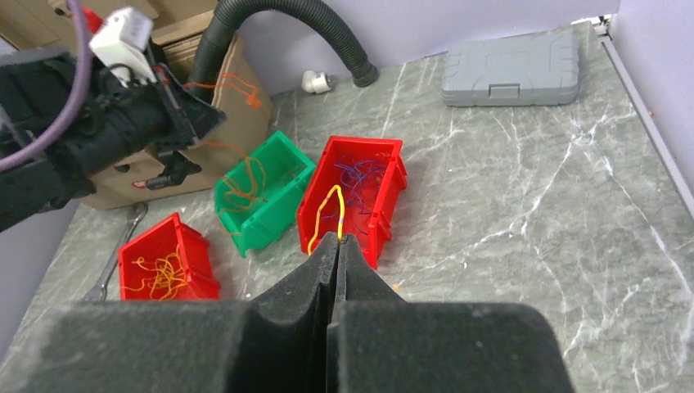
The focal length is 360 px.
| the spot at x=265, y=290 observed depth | 55.0 cm |
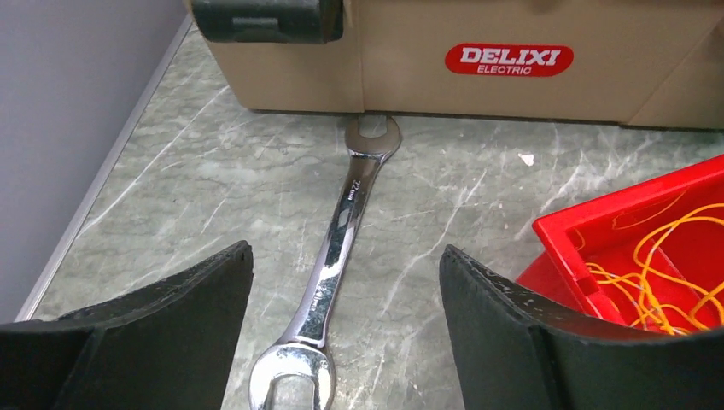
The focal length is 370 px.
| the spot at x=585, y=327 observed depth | 6.9 cm |
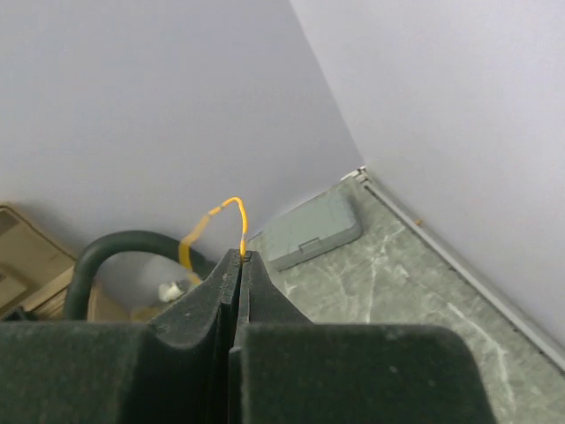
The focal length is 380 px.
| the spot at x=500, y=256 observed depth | 53.7 cm |
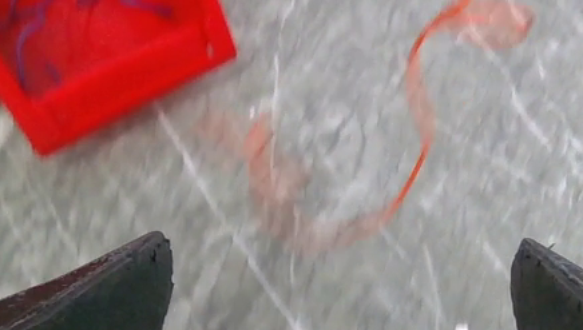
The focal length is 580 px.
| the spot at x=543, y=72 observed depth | 41.3 cm |
